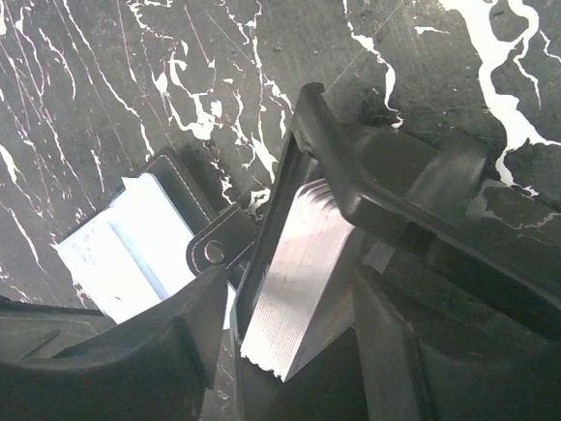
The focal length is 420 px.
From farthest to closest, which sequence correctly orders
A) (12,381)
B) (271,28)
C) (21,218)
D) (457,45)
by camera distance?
(21,218)
(271,28)
(457,45)
(12,381)

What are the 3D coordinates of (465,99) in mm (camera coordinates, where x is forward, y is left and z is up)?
(145, -65, 39)

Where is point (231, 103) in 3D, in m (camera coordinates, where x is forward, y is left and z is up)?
(0.194, 0.022, 0.049)

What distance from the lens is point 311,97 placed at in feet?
0.409

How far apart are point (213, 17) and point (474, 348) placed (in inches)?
6.56

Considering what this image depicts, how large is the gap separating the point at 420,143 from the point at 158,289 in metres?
0.176

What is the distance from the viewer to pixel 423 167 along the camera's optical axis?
0.415 ft

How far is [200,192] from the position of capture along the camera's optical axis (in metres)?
0.225

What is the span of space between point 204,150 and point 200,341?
5.15 inches

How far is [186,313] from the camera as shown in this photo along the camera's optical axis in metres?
0.096

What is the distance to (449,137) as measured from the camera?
15.1cm

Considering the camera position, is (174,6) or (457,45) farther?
(174,6)

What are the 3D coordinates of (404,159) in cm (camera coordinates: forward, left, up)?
(13.0, -3.9, 1.6)

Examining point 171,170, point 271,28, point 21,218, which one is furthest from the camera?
point 21,218

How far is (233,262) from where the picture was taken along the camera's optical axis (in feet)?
0.683

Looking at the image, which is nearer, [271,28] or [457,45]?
[457,45]

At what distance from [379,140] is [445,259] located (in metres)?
0.057

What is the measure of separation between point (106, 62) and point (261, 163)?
4.01 inches

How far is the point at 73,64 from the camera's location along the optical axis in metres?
0.237

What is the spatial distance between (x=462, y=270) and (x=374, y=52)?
0.098 m

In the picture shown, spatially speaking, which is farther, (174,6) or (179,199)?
(179,199)

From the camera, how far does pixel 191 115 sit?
0.209 metres

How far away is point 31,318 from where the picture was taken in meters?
0.266
